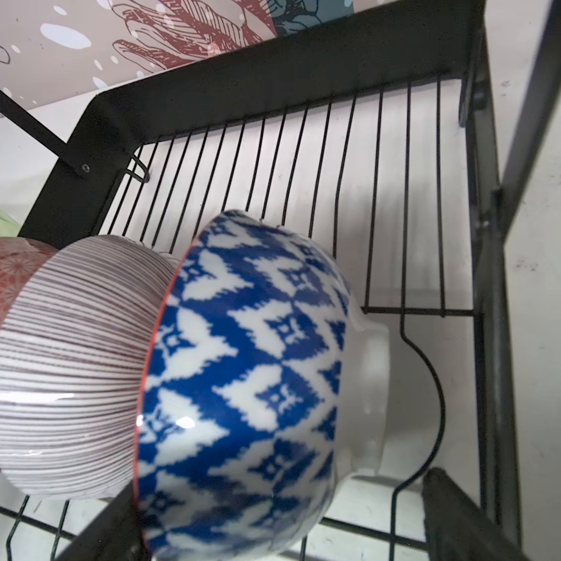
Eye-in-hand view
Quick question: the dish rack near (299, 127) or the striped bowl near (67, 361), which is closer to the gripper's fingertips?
The striped bowl
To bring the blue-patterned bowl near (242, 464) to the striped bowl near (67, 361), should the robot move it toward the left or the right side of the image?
Left
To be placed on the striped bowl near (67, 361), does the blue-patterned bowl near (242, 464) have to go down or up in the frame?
Up
